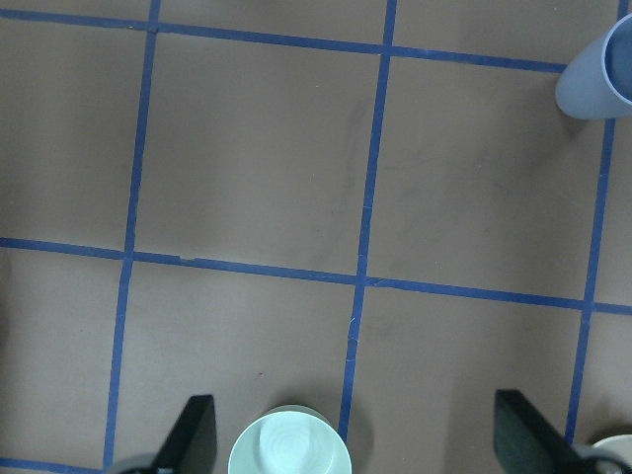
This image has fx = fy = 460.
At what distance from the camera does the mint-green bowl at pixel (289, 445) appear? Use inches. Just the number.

19.0

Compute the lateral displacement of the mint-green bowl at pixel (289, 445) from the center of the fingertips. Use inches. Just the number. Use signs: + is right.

-1.7

